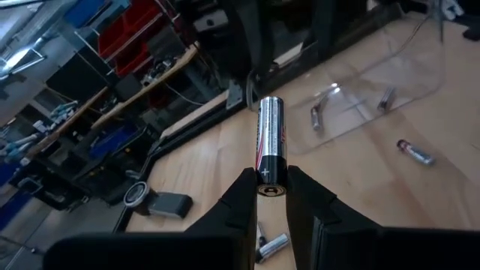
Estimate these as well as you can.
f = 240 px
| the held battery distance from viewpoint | 11 cm |
